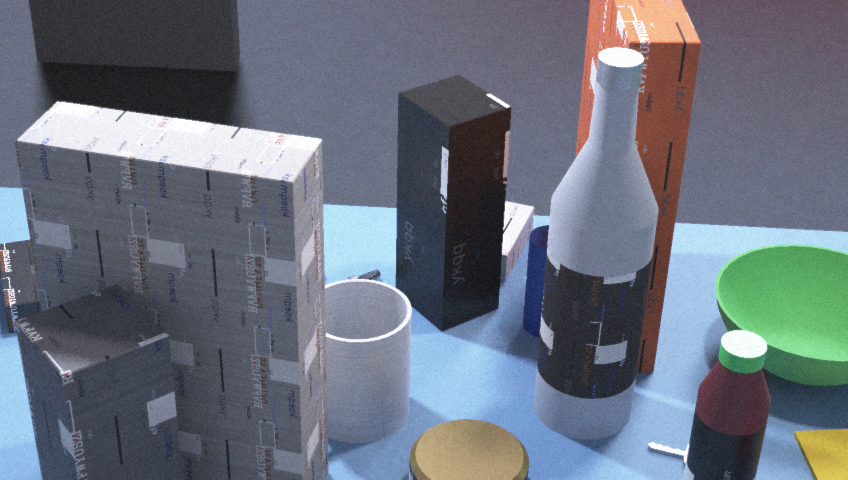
Prompt: What's the distance from my viewpoint to the bottle at <730, 412>? Answer in inches. Round it.
Response: About 36 inches.

Prompt: Is point <654, 312> located more distant from the camera compared to point <84, 11>?
Response: No.

Prompt: From the camera, how far is the box at <451, 199>? Answer in inches. Round it.
Response: About 43 inches.

Prompt: At what distance from the camera does the mug at <366, 364> appear? Answer in inches. Round it.
Response: About 39 inches.

